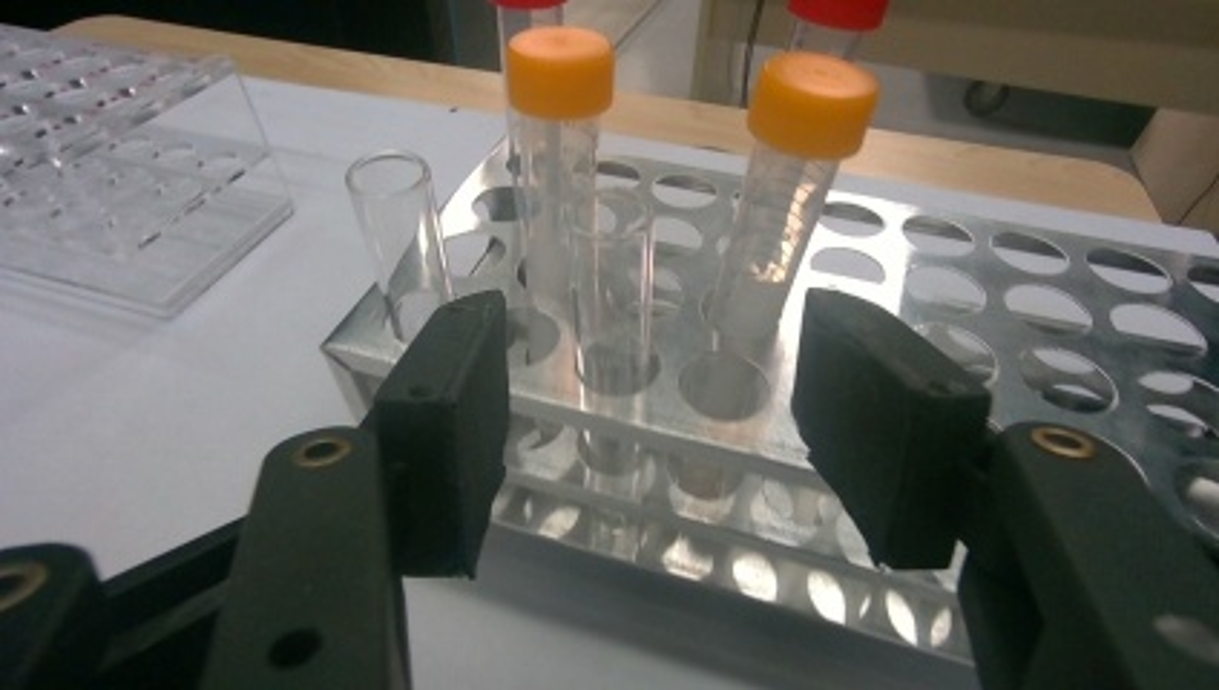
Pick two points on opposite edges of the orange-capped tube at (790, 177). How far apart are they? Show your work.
Real size ≈ 5.9 cm
Endpoints: (742, 336), (827, 59)
Apparent size = √((827 − 742)² + (336 − 59)²) = 290 px
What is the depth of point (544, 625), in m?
0.168
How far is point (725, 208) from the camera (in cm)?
17.6
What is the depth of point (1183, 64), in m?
1.173
